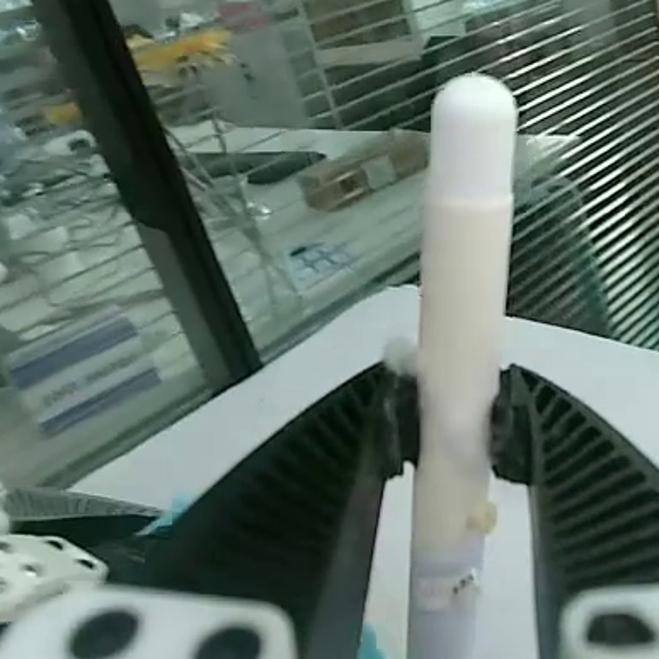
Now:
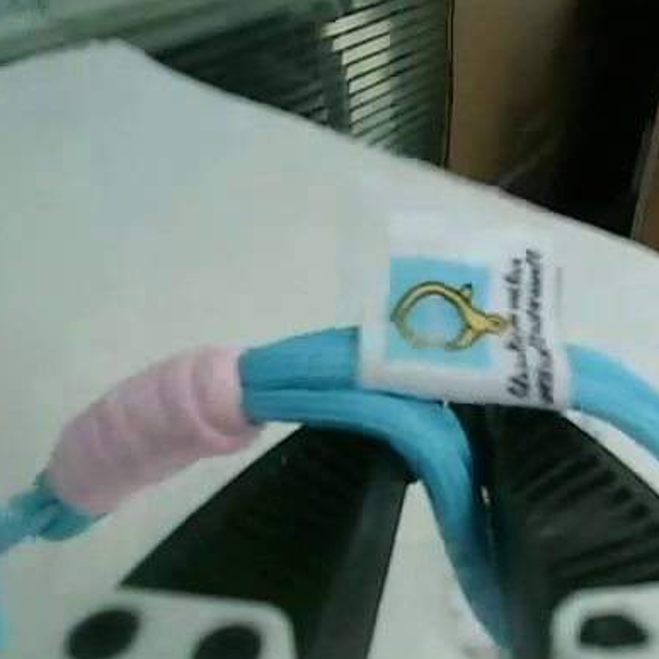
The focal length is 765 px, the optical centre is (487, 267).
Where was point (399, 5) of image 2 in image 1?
[631, 178]
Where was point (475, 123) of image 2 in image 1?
out of view
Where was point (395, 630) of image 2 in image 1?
out of view
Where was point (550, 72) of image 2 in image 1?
out of view
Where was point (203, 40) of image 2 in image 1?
hidden
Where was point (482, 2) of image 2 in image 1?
out of view
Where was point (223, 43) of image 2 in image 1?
hidden
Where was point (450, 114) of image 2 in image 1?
out of view
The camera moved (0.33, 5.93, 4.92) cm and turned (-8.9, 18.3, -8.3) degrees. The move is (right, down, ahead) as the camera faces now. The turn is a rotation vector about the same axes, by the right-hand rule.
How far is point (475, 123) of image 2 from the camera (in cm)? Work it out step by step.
Same point in image 1: out of view, so can't triangulate
Estimated depth ≈ 125.9 cm
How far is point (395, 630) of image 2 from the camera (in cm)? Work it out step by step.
Same point in image 1: out of view, so can't triangulate
Estimated depth ≈ 28.6 cm
